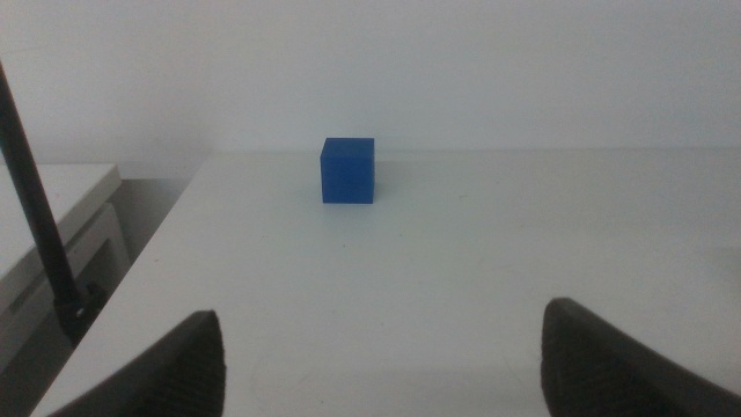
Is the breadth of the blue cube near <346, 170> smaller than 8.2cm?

Yep.

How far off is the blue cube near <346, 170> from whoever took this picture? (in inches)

20.2in.

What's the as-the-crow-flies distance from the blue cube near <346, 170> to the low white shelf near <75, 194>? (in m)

0.291m.

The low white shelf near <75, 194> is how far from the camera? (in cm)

55.5cm.

